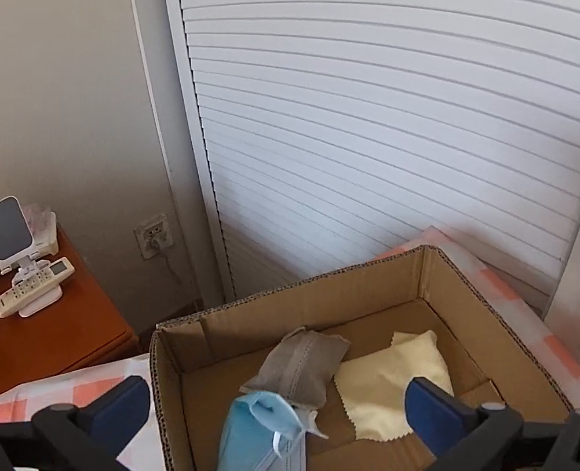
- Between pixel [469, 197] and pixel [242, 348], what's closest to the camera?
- Pixel [242, 348]
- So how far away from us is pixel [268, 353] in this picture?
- 14.5 in
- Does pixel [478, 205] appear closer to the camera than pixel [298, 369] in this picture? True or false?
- False
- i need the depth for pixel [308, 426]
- 11.0 in
